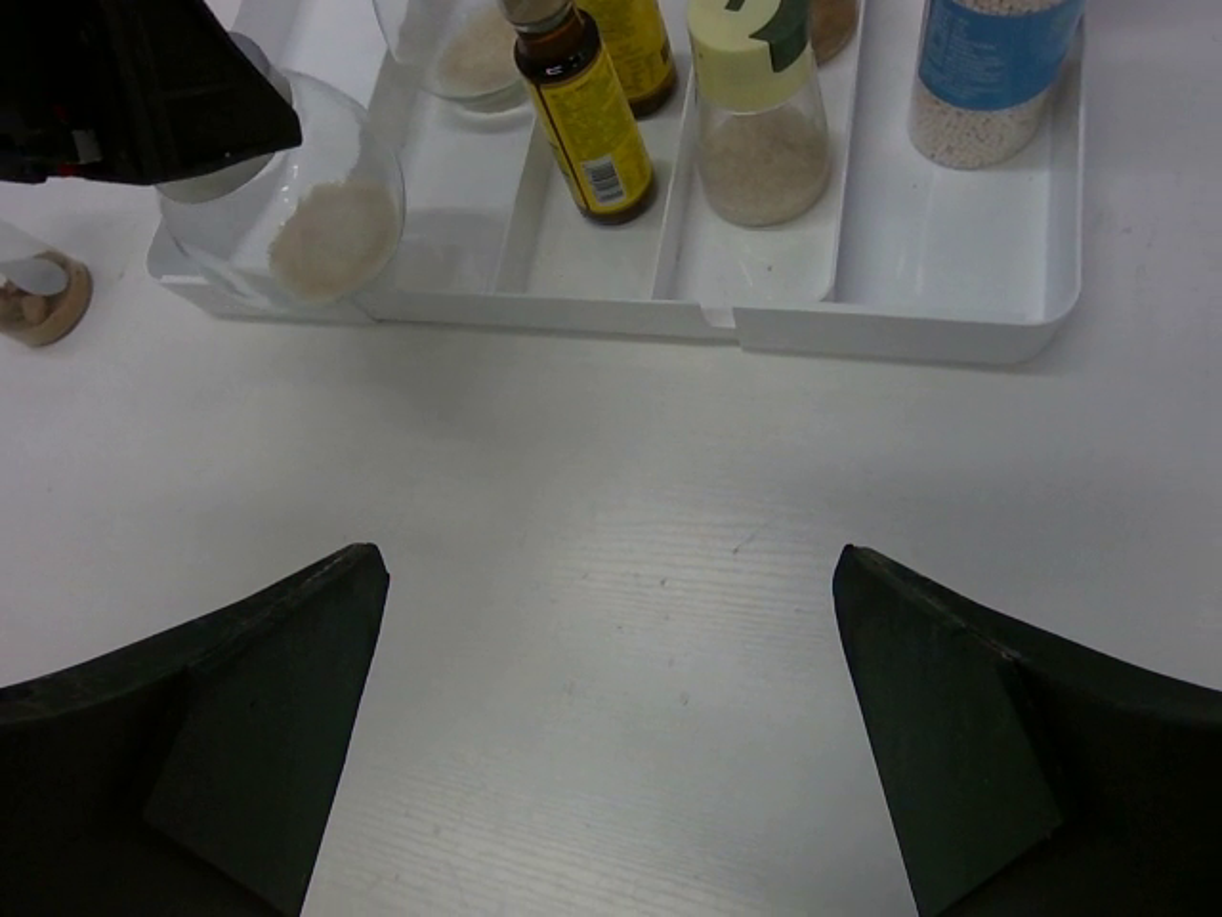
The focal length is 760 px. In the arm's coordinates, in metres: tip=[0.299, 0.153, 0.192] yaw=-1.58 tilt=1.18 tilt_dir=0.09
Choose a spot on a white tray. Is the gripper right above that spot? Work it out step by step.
White tray: at (898, 344)
Spot straight below the gripper: (723, 634)
Error right in the picture ≈ 0.085 m
Error up in the picture ≈ 0.120 m
Picture right, in the arm's axes = (cos(yaw), sin(yaw)) = (cos(-1.58), sin(-1.58)) = (-0.009, -1.000)
Picture up, in the arm's axes = (-sin(yaw), cos(yaw)) = (1.000, -0.009)
Move = error right × picture right + error up × picture up = 0.085 × (-0.009, -1.000) + 0.120 × (1.000, -0.009) = (0.119, -0.086) m
Target = tip + move = (0.299, 0.153) + (0.119, -0.086) = (0.418, 0.067) m
Length of the move = √(0.119² + (-0.086)²) = 0.147 m
Lined up (within 0.02 m)? 0.147 ≥ 0.02, so no
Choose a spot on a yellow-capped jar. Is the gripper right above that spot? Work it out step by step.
Yellow-capped jar: at (755, 115)
Spot straight below the gripper: (723, 634)
Error right in the picture ≈ 0.033 m
Error up in the picture ≈ 0.202 m
Picture right, in the arm's axes = (cos(yaw), sin(yaw)) = (cos(-1.58), sin(-1.58)) = (-0.009, -1.000)
Picture up, in the arm's axes = (-sin(yaw), cos(yaw)) = (1.000, -0.009)
Move = error right × picture right + error up × picture up = 0.033 × (-0.009, -1.000) + 0.202 × (1.000, -0.009) = (0.202, -0.035) m
Target = tip + move = (0.299, 0.153) + (0.202, -0.035) = (0.501, 0.118) m
Length of the move = √(0.202² + (-0.035)²) = 0.205 m
Lined up (within 0.02 m)? 0.205 ≥ 0.02, so no
